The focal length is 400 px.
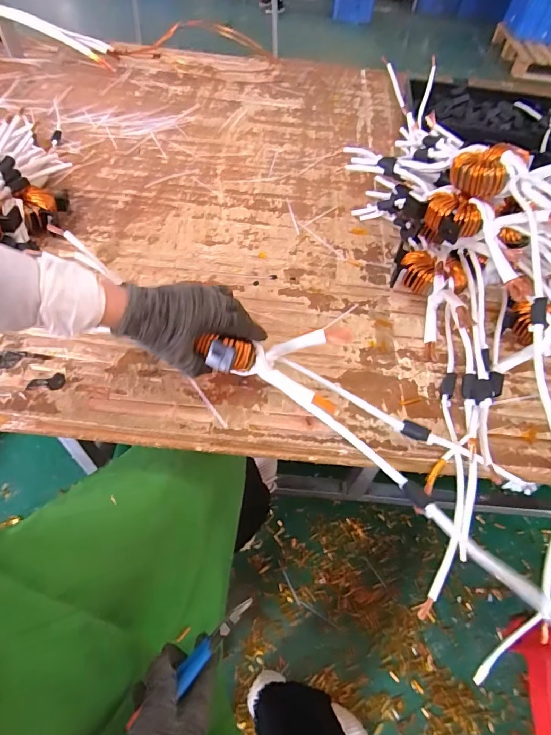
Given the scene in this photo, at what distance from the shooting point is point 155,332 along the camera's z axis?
389 mm

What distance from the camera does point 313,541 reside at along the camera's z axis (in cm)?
106.6

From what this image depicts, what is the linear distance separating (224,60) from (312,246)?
82.5 centimetres

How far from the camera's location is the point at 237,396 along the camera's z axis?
48.0 centimetres

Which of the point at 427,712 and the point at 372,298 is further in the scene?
the point at 427,712

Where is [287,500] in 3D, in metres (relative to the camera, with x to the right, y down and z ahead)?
(0.035, 0.371, 1.113)

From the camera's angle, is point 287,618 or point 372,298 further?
point 287,618

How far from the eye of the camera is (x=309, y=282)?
0.61 m

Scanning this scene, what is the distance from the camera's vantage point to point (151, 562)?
1.601 feet

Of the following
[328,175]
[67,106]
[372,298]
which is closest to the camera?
[372,298]

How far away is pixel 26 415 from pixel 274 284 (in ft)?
1.19

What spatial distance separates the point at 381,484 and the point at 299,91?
1030 mm

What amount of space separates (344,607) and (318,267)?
2.717ft

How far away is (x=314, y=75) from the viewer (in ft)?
3.59

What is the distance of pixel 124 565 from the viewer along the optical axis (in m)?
0.46

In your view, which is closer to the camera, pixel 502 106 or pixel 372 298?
pixel 372 298

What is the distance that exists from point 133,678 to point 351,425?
13.73 inches

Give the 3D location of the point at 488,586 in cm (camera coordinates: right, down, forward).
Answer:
(54.4, 56.0, 102.0)

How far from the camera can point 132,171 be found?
0.75 meters

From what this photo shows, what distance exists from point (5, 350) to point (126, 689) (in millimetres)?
398

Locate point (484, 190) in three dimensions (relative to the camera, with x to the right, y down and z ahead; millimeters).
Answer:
(278, -234, 530)

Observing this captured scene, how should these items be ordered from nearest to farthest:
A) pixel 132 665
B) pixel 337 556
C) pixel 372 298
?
pixel 132 665, pixel 372 298, pixel 337 556

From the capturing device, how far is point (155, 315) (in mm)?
383
